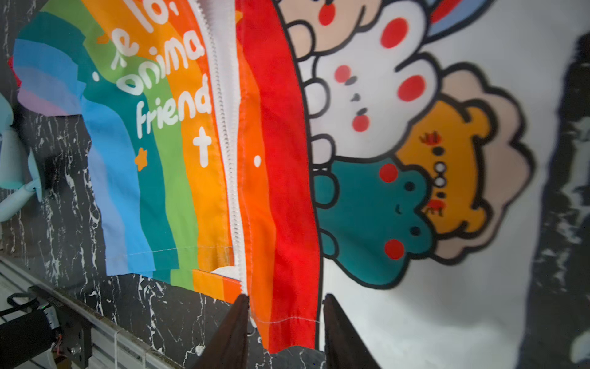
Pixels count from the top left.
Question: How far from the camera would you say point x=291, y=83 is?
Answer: 13.7 centimetres

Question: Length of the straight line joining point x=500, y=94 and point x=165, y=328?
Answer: 33.6 centimetres

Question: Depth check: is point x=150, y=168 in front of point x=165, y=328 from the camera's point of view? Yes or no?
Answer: Yes

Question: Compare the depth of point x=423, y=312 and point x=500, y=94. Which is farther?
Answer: Point x=423, y=312

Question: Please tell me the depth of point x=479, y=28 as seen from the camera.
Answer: 9.5 centimetres

